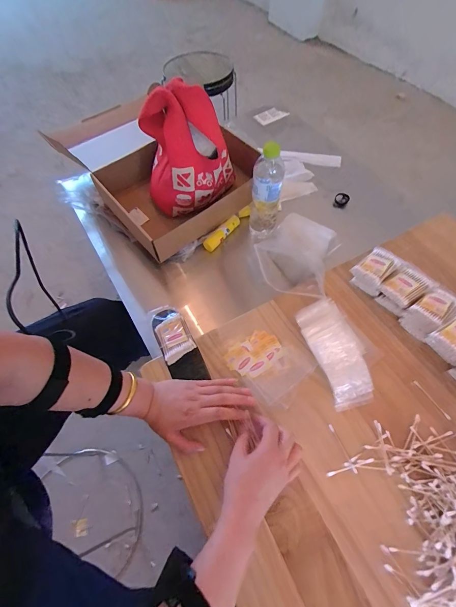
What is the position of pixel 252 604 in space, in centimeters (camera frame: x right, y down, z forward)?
(3.0, 37.3, 36.2)

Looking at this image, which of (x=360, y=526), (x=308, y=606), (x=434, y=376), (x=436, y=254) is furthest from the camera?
(x=436, y=254)

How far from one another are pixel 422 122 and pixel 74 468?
2.43 meters

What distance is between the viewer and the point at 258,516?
1.181 feet

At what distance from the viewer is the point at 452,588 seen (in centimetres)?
35.4

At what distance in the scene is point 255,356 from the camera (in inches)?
20.76

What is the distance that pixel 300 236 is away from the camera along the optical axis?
2.085ft

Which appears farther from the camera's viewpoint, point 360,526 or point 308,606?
point 360,526

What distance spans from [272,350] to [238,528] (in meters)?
0.27

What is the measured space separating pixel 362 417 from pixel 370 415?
0.01 meters

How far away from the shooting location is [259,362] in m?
0.52

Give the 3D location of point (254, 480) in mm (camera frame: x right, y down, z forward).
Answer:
(35, 229, 379)

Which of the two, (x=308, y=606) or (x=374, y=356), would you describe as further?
(x=374, y=356)

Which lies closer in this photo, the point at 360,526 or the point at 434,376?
the point at 360,526

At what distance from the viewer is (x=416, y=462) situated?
430 mm

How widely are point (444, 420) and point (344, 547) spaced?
24.4 centimetres

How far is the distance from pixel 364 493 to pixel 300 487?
9.0 cm

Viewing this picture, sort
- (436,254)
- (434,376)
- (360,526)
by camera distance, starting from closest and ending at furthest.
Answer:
(360,526) → (434,376) → (436,254)

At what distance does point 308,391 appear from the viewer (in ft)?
1.60

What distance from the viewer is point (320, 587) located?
14.59 inches

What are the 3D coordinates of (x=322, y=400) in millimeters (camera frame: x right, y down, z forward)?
(155, 160, 480)

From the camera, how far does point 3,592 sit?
387 mm

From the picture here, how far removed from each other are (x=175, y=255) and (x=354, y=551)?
618mm
